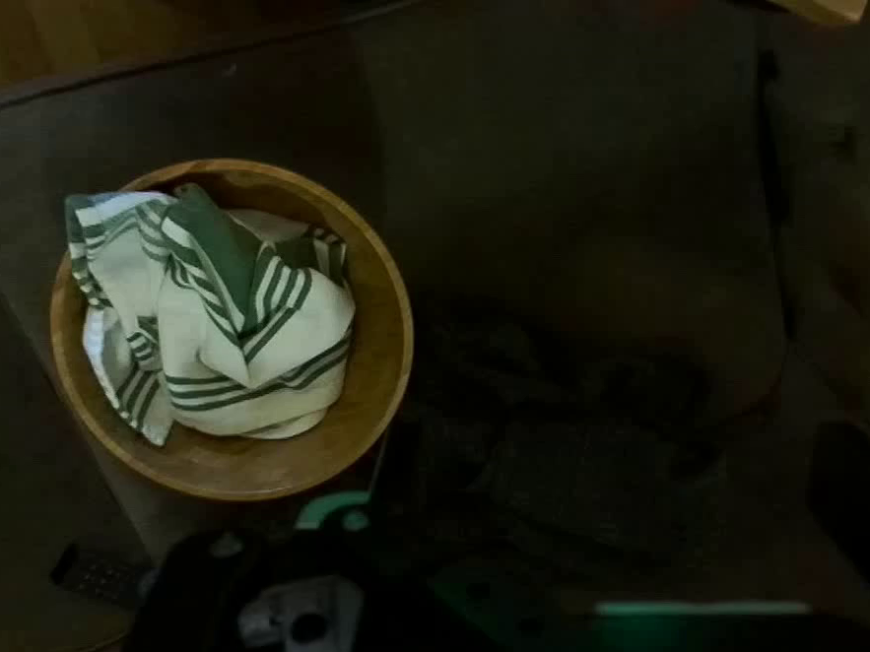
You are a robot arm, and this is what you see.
Compared with panning right, does panning the camera left carry more or less chance of the towel at (212, 284) blocking the middle of the view? more
Which border of the image, left or right, is nearer to the bowl at (221, 469)? left
Would turning the camera right reduce the error in centring the towel at (212, 284)? no
